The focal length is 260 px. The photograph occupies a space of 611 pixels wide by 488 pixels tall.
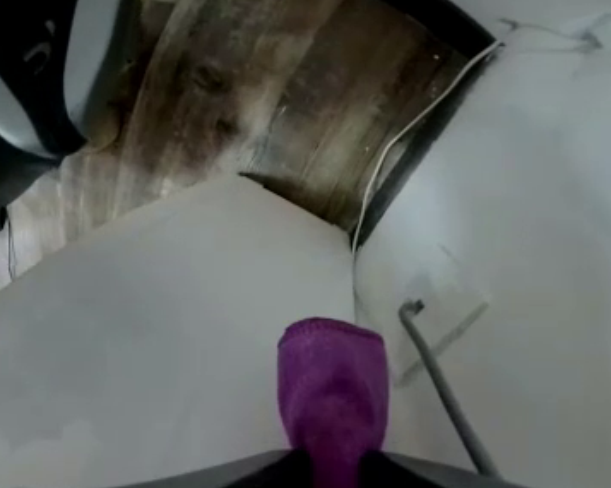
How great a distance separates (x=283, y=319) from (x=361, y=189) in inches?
14.84

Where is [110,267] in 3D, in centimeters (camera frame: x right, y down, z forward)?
(-15.3, 1.0, 18.5)

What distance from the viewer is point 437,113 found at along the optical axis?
0.415 metres

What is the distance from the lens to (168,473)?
86 mm

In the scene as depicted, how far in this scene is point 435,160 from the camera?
0.352m

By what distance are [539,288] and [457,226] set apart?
0.371 feet

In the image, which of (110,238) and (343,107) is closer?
(110,238)

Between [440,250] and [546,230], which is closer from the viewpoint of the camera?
[546,230]

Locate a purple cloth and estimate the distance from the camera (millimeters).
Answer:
(336, 466), 75 millimeters

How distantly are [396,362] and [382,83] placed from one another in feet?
1.601

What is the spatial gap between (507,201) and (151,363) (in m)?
0.266

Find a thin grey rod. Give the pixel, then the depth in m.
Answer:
[444,391], 0.084 m

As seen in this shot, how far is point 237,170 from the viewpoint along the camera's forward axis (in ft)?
1.795

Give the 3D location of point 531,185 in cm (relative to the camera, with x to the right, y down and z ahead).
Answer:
(15.4, -5.1, 14.8)

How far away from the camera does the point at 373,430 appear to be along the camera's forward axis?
87mm

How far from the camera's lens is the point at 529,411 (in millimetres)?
69

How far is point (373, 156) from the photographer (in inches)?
19.87

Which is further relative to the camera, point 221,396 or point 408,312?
point 408,312

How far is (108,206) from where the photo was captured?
0.604m
